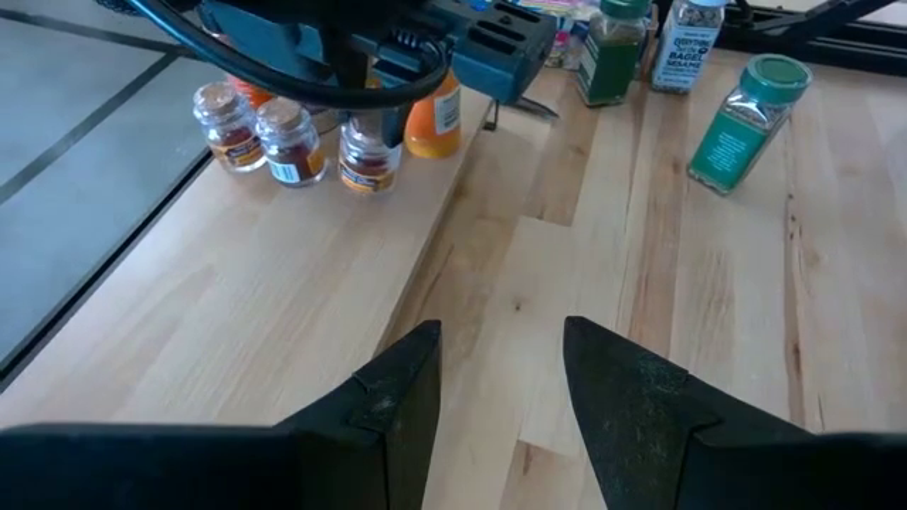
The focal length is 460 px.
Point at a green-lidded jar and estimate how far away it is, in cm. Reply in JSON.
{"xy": [775, 78], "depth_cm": 32.9}
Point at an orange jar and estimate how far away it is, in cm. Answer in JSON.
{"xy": [432, 122], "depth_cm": 34.2}
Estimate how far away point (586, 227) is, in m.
0.389
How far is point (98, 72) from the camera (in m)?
1.908
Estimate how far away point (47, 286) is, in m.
1.305
